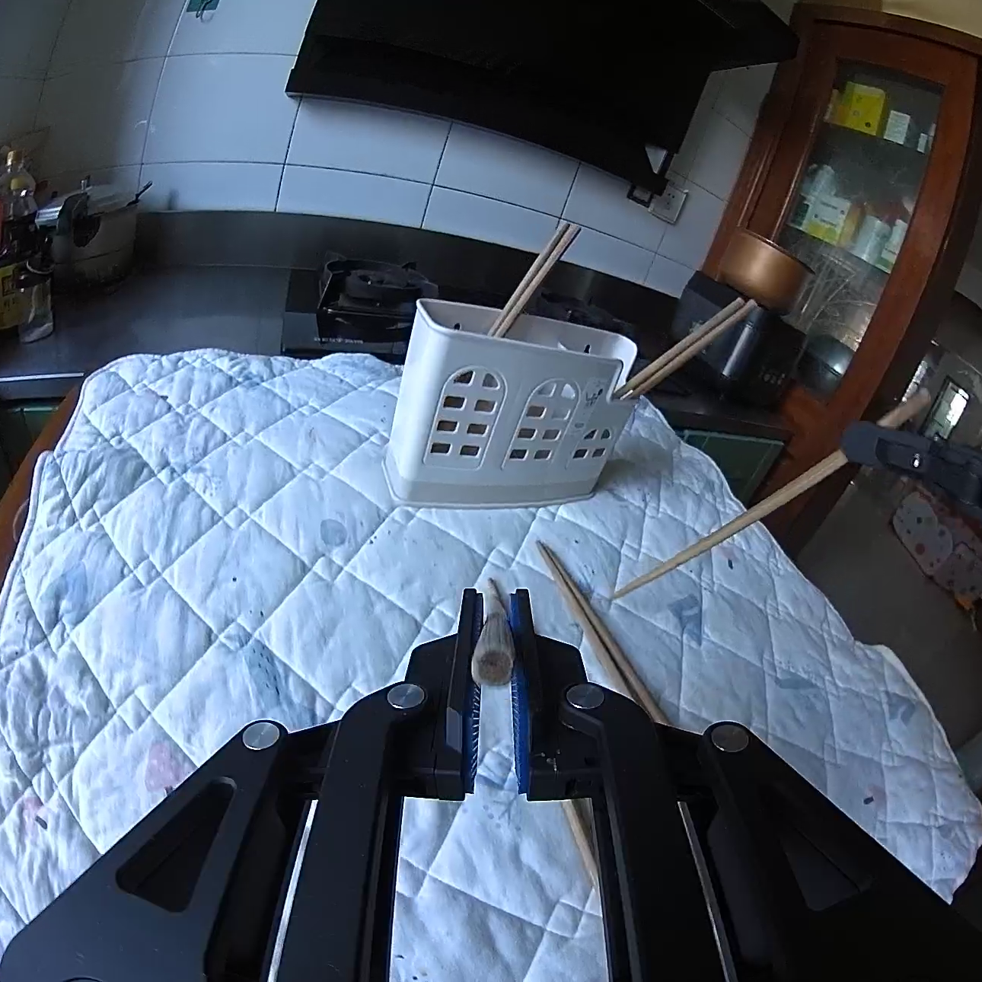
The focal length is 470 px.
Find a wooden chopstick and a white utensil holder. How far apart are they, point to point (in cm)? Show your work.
Wooden chopstick: at (646, 371), depth ≈ 34.2 cm
White utensil holder: at (515, 419), depth ≈ 33.6 cm
Difference across the image ≈ 10.9 cm
Depth difference = 34.2 - 33.6 = 0.6 cm
Distance = sqrt(difference across the image^2 + depth difference^2) = sqrt(10.9^2 + 0.6^2) = 10.9 cm
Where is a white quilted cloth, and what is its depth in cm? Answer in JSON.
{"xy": [219, 564], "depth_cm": 25.7}
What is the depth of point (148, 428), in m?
0.325
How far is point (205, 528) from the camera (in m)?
0.273
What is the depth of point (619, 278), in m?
1.162
